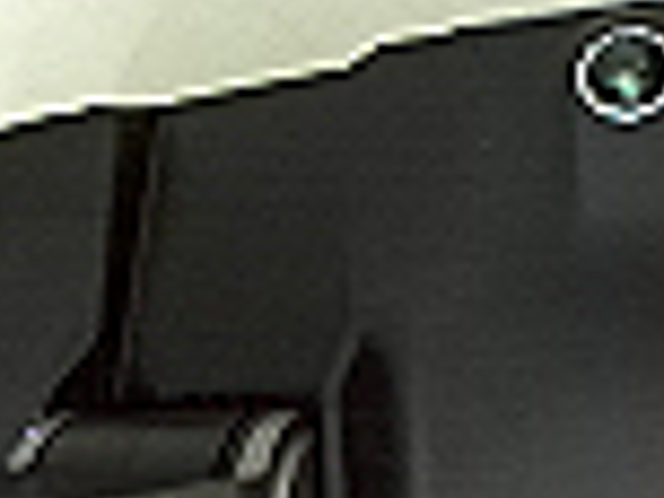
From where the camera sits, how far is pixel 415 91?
0.493 m

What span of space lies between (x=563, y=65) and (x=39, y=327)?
40.8 centimetres

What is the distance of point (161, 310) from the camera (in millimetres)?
578

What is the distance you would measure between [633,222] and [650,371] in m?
0.079

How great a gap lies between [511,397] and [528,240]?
88 mm

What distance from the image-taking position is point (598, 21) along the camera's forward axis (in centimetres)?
45.7

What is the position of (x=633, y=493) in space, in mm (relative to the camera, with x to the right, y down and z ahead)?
(153, 124, 416)

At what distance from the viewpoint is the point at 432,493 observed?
0.442m

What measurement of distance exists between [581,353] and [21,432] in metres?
0.386

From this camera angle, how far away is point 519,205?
1.500ft

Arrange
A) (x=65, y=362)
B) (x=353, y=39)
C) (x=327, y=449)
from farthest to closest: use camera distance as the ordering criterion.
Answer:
(x=353, y=39) → (x=65, y=362) → (x=327, y=449)

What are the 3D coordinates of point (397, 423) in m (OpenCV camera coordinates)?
(0.036, 0.098, 0.453)

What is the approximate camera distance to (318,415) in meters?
0.445

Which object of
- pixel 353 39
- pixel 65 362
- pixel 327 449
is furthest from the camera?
pixel 353 39

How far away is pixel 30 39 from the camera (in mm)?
1004

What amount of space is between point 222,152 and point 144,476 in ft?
0.893

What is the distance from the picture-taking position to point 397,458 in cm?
44.9

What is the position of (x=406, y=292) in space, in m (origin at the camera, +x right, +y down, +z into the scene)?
(0.043, 0.025, 0.467)

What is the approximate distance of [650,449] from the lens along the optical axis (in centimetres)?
41.7

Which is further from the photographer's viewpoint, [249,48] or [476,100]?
[249,48]

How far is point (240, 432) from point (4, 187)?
33.9 cm

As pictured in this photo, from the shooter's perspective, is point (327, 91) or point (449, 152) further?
point (327, 91)

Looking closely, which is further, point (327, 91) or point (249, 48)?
point (249, 48)
